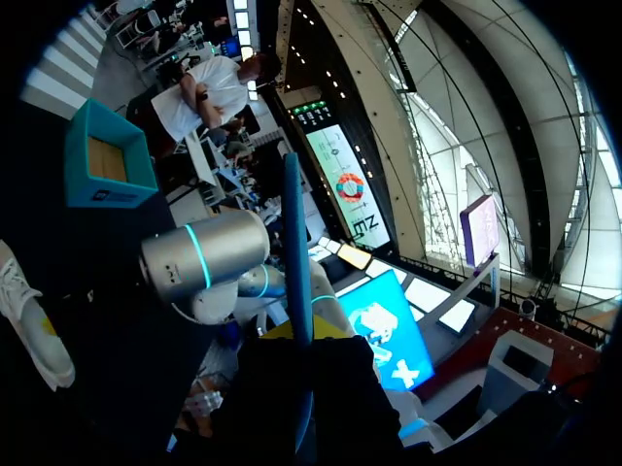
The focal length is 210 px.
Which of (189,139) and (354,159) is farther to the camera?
(354,159)

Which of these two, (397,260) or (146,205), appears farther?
(397,260)

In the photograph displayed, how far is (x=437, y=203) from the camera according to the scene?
4.65 m

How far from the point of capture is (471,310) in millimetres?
1981

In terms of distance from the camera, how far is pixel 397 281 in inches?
53.29

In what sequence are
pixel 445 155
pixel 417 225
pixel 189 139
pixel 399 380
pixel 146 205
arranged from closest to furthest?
pixel 146 205 < pixel 399 380 < pixel 189 139 < pixel 445 155 < pixel 417 225

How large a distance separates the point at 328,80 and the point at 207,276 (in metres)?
7.50

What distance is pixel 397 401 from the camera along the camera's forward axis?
0.38 metres

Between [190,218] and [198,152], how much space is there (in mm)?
846

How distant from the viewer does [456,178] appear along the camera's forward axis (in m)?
3.97

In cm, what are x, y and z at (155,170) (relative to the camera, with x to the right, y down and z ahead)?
(-84.4, -37.0, 84.8)

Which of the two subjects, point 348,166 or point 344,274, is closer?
point 344,274

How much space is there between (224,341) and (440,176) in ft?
18.91

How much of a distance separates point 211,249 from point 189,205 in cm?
249.1

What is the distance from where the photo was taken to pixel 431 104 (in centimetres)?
357.3

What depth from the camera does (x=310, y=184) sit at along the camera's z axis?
667.4 cm

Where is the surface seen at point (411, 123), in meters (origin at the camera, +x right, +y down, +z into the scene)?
(2.754, -3.074, 4.420)

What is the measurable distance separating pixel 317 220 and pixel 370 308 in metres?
5.52

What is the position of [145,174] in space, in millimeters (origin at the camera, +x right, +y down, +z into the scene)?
(-636, -247, 582)

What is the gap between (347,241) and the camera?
661.4 centimetres

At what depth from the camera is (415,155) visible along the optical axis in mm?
4808

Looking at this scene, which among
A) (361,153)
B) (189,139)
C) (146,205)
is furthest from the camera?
(361,153)

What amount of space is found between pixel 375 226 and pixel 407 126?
330.9 centimetres
